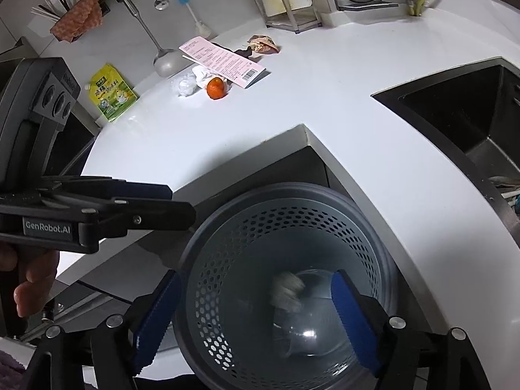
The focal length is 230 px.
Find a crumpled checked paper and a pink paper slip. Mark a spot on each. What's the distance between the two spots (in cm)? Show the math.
Crumpled checked paper: at (287, 288), depth ≈ 44.1 cm
Pink paper slip: at (223, 60), depth ≈ 35.5 cm
Offset in the image plane ≈ 44.2 cm
Depth offset = 44.1 - 35.5 = 8.6 cm
Total distance = √(offset in the image plane² + depth offset²) = √(44.2² + 8.6²) = 45.0 cm
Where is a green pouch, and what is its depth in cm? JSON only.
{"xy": [112, 94], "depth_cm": 57.6}
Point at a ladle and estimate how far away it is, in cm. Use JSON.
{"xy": [164, 61], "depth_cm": 53.0}
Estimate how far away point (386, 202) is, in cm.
16.4
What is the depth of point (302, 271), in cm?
45.2
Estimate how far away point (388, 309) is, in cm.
17.8
